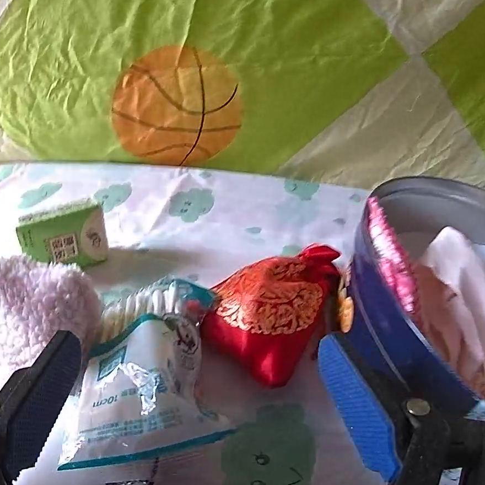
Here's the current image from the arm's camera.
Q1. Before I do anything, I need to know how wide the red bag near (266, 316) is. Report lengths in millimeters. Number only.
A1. 61

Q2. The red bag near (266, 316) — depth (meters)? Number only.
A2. 0.171

